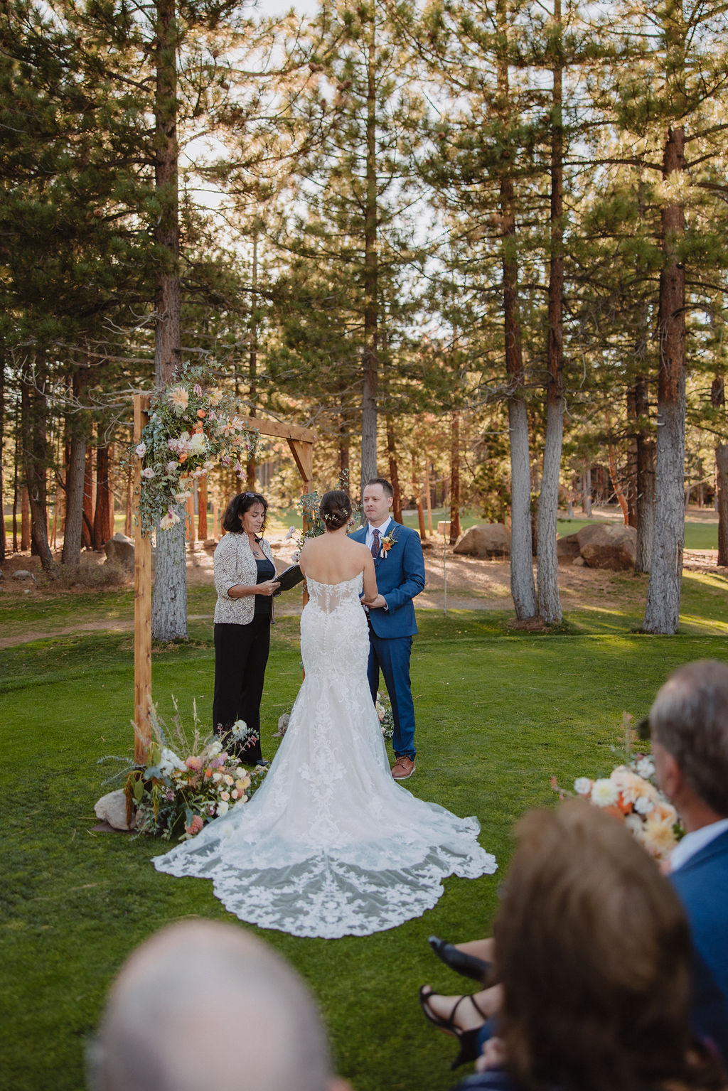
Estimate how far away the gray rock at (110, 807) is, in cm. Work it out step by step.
Opposite edges: (116, 790), (123, 831)
Physical size ≈ 23.9 cm
Size in pixels = √((123 - 116)² + (831 - 790)²) = 42 px
Focal length ≈ 800 px
Distance from the camera = focal length × physical size / size in pixels = 800 × 23.9 / 42 = 455.2 cm
